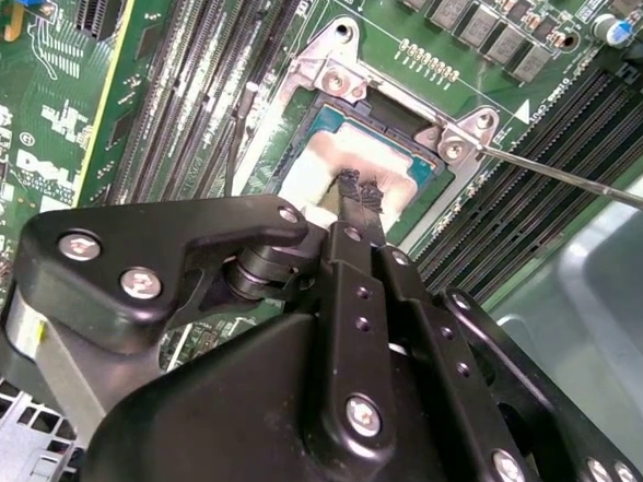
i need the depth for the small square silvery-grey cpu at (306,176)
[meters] The depth is 0.153 m.
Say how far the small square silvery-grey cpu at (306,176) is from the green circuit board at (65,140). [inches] Roughly 3.5 in in a straight line.
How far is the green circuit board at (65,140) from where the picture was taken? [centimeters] Approximately 15.6 cm.
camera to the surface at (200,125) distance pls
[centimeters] Roughly 14.8 cm from the viewpoint.
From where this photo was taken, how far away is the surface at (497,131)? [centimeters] Its depth is about 15.0 cm.
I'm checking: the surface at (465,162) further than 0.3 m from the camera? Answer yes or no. No
